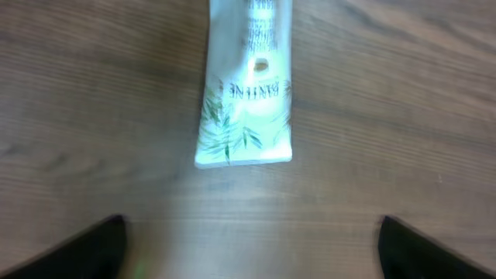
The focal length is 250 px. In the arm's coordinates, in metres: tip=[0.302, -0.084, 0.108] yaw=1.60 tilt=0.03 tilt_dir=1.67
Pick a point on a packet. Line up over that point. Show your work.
Packet: pixel (245, 124)
Spot straight below the gripper: (244, 136)
Offset right in the picture ≈ 0.000 m
Offset up in the picture ≈ 0.008 m
Picture right, in the arm's axes = (cos(yaw), sin(yaw)) = (cos(1.60), sin(1.60)) = (-0.029, 1.000)
Picture up, in the arm's axes = (-sin(yaw), cos(yaw)) = (-1.000, -0.029)
Move = offset right × picture right + offset up × picture up = 0.000 × (-0.029, 1.000) + 0.008 × (-1.000, -0.029) = (-0.008, 0.000) m
Goal = tip + move = (0.302, -0.084) + (-0.008, 0.000) = (0.294, -0.084) m
Distance to move = √((-0.008)² + 0.000²) = 0.008 m
Lined up before the move (within 0.02 m)? 0.008 < 0.02, so yes
